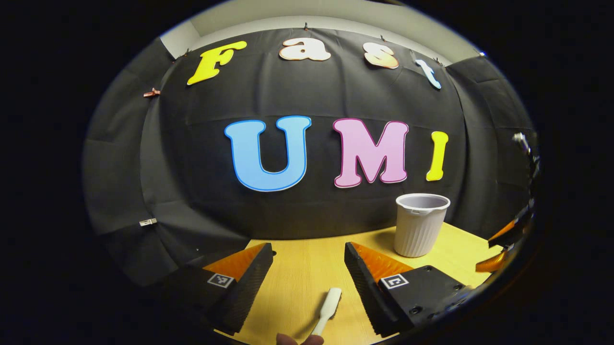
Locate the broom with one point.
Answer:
(327,304)

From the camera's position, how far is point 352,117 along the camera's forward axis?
52.4 centimetres

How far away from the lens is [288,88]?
1.582 ft

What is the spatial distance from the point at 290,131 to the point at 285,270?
1.913 feet

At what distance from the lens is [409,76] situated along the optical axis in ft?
1.630

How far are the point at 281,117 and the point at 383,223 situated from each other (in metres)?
0.705

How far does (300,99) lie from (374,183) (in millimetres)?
483

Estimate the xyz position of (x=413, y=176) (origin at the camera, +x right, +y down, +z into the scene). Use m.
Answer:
(0.493, 0.007, 0.581)

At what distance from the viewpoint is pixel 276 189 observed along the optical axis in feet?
1.861

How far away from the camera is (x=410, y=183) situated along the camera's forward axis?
58.7 cm

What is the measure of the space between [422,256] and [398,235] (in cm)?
16.7

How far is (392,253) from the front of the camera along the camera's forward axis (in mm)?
474

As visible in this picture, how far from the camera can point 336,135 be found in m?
0.541

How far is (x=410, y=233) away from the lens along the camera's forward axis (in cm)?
42.2

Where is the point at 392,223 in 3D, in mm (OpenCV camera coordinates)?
(437, 276, 655)
